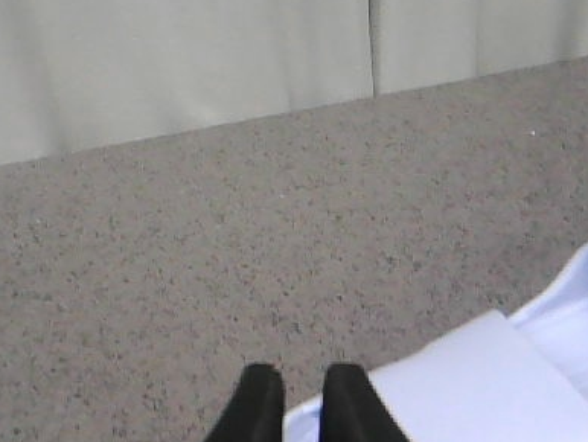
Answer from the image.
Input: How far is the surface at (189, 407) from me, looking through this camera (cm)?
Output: 35.1
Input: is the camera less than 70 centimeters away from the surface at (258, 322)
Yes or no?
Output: Yes.
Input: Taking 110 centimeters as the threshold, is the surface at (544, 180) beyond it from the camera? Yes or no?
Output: No.
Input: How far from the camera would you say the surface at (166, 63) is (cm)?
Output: 55.3
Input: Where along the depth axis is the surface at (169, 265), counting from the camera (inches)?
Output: 17.4
